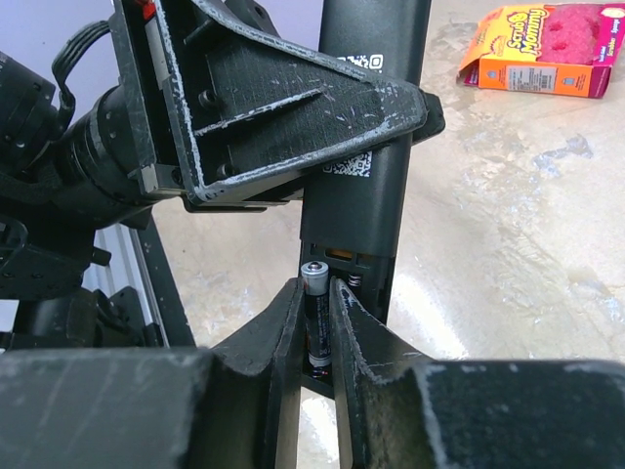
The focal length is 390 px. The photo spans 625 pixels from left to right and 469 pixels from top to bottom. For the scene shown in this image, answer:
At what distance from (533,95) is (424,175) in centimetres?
15.9

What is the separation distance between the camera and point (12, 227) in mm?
198

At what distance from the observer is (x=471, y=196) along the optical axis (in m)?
0.402

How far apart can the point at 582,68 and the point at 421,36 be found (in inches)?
14.58

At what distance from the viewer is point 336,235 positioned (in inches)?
5.34

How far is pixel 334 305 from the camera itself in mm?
115

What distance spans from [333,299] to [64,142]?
158mm

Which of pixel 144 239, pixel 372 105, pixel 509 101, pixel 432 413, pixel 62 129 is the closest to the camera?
pixel 432 413

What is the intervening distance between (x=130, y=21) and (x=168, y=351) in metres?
0.157

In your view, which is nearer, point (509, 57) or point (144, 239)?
point (509, 57)

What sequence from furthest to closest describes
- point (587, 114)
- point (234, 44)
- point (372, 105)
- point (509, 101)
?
1. point (509, 101)
2. point (587, 114)
3. point (234, 44)
4. point (372, 105)

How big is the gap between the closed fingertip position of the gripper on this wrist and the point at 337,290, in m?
0.025

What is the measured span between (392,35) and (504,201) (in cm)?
31.1

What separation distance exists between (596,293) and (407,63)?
0.298 metres

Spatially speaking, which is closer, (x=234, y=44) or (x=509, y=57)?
(x=234, y=44)

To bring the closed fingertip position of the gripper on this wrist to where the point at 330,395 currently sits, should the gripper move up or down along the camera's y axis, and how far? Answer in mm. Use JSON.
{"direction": "down", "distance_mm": 40}

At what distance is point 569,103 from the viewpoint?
1.373 ft

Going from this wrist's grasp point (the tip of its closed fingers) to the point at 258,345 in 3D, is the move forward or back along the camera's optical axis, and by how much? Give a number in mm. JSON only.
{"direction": "back", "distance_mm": 67}

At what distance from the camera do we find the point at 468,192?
40.6 centimetres

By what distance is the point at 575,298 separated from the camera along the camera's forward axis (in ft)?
1.054

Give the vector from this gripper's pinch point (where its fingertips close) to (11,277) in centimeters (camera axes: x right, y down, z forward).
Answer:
(-17.2, 0.3, 6.4)

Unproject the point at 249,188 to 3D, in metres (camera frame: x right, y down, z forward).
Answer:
(-0.025, -0.018, 0.136)

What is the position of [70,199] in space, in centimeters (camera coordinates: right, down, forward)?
(-12.9, -2.1, 19.7)

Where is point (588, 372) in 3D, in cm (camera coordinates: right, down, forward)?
(2.3, 1.2, 3.3)

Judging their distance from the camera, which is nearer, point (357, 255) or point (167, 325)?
point (357, 255)

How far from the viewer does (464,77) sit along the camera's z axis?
0.485 metres

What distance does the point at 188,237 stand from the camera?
1.682 feet
